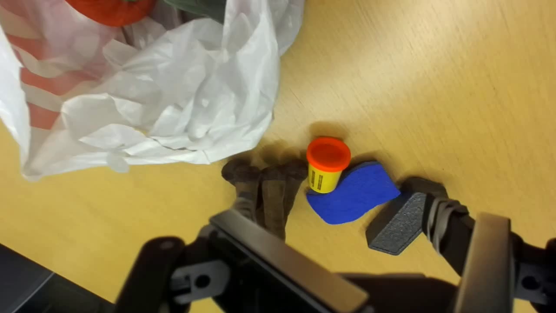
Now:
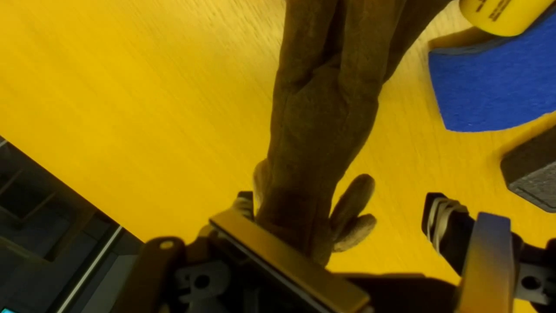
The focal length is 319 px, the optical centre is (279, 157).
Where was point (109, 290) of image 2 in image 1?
out of view
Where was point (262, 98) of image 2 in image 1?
hidden
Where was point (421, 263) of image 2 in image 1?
hidden
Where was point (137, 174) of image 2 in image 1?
hidden
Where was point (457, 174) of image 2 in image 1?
[350, 241]
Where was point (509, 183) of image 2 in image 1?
[369, 245]
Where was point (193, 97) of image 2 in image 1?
[193, 225]
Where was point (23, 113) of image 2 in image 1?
[74, 250]
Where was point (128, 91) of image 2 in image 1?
[151, 227]
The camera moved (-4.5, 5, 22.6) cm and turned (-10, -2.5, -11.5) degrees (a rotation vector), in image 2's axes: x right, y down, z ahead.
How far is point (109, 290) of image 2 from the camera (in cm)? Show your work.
Match in image 1: out of view, so can't triangulate
Depth ≈ 343.1 cm
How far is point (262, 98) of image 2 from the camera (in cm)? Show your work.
Match in image 1: hidden, so can't triangulate
Depth ≈ 29.0 cm
